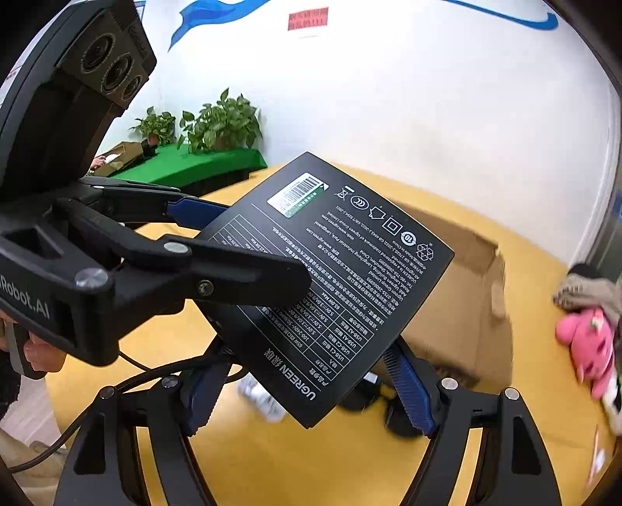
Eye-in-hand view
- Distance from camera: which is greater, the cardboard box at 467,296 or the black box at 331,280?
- The cardboard box.
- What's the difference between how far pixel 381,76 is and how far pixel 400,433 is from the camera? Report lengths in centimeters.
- Approx. 48.4 centimetres.
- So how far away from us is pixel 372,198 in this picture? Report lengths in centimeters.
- Approx. 11.8 centimetres.
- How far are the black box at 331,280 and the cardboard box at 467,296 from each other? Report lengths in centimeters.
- Approx. 38.4 centimetres.
